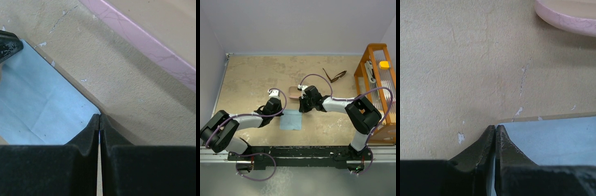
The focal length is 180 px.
Say how far the tool tip is from the light blue cloth at (559,143).

about 2.6in

